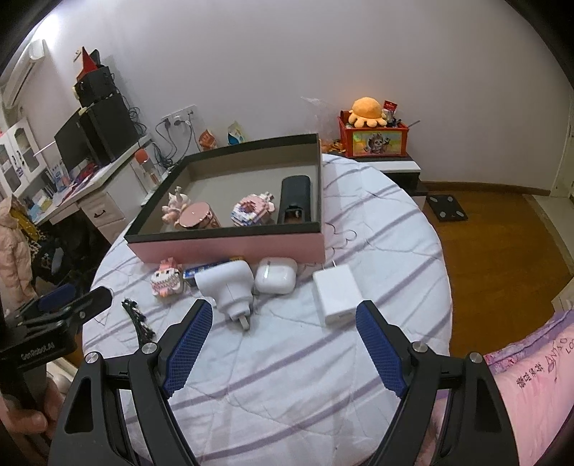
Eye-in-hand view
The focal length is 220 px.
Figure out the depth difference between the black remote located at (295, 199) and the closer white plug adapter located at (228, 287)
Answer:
97 mm
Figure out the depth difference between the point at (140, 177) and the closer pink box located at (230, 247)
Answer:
791 mm
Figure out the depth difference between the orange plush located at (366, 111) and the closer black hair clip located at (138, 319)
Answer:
614 mm
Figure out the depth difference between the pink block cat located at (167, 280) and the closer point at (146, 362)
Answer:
179 mm
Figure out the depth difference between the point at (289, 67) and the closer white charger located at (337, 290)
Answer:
648 mm
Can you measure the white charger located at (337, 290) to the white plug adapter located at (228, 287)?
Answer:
102 mm
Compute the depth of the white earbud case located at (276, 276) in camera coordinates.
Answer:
223 mm
